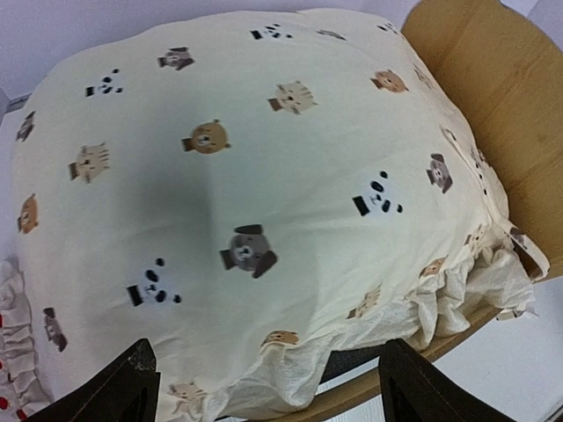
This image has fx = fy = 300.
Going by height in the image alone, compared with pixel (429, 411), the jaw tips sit higher.
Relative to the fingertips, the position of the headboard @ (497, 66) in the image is higher.
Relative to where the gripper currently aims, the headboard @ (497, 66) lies 243mm right and 124mm up.
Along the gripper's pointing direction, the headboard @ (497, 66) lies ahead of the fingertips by 217mm.
